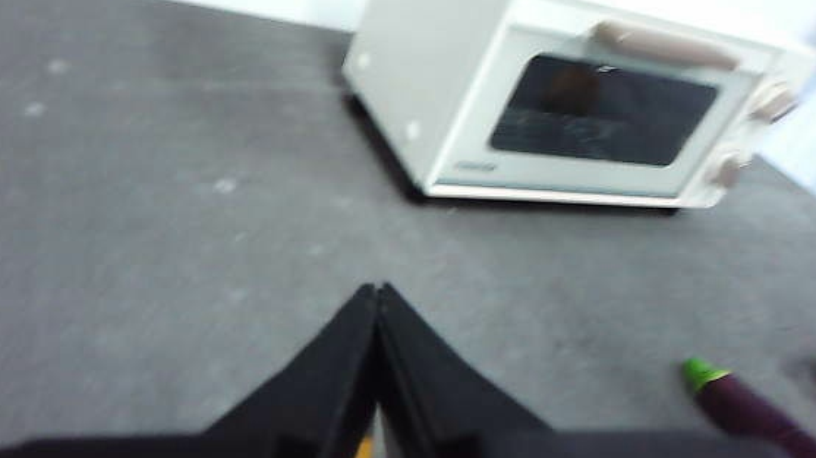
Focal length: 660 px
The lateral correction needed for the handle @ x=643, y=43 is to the right.
